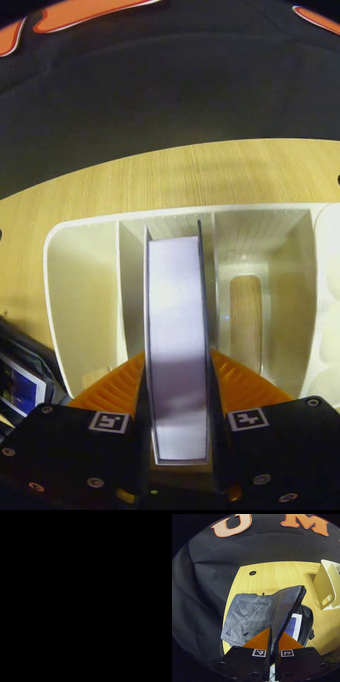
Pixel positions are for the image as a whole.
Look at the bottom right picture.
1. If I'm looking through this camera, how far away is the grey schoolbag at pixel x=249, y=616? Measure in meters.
0.342
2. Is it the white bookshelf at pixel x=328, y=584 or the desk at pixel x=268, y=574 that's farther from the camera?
desk
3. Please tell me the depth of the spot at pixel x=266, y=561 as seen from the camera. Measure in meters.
0.585
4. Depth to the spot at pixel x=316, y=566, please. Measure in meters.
0.446
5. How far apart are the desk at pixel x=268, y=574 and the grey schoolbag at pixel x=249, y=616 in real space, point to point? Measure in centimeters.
36.2
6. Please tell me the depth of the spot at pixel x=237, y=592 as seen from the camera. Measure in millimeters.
498
